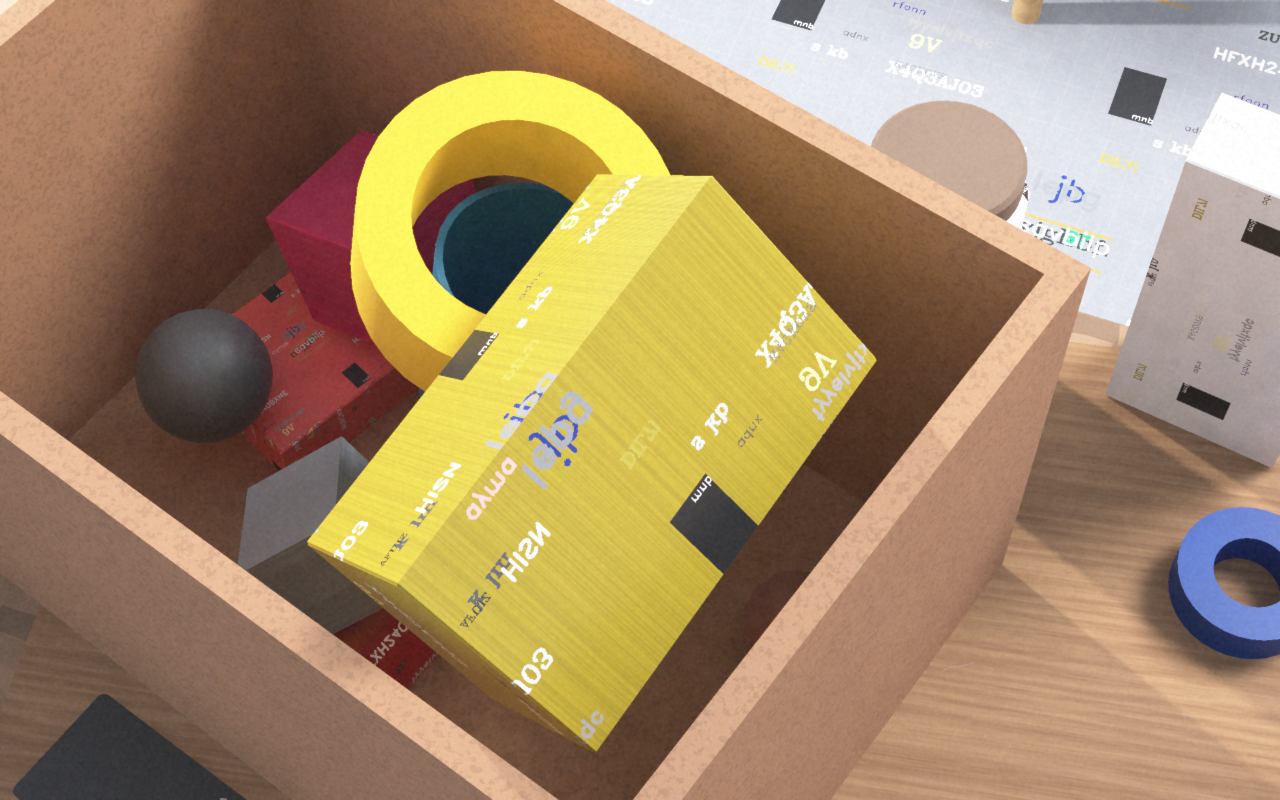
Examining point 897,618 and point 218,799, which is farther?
point 218,799

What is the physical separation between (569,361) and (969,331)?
0.182 m

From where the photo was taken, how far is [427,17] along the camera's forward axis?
77.6 centimetres

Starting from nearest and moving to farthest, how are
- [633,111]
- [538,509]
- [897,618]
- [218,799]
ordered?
[538,509] → [897,618] → [633,111] → [218,799]

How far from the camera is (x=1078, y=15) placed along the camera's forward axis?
1923 mm

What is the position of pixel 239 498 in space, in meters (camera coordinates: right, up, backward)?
(-0.176, -0.043, -0.850)

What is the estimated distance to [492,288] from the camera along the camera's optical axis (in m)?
0.792

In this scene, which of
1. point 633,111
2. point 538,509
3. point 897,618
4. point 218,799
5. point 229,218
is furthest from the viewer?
point 229,218

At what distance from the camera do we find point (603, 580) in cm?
58.9

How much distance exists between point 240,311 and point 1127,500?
0.402m

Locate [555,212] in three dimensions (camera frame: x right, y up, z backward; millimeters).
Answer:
(-34, 75, -767)

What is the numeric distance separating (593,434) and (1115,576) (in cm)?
33.1

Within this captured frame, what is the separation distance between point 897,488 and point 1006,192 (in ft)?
0.638

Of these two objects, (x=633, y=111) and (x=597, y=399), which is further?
(x=633, y=111)

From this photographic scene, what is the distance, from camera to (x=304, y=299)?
853mm

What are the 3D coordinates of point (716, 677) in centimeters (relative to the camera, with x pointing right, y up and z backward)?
(3.2, -11.5, -80.0)

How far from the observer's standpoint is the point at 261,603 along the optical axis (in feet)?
1.914

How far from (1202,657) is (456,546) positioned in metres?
0.380

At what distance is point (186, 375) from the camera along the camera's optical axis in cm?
78.8

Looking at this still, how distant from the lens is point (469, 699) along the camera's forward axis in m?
0.798

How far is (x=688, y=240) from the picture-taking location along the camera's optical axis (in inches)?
23.29
